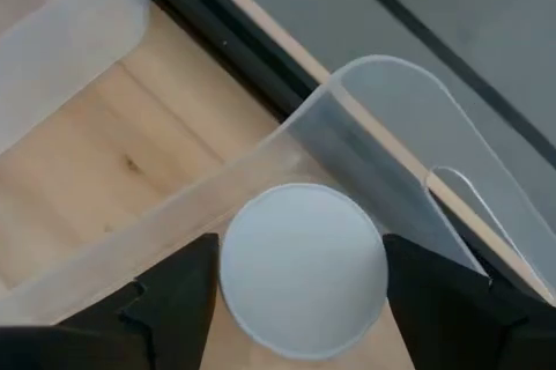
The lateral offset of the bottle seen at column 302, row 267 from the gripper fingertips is 0.2 centimetres left.
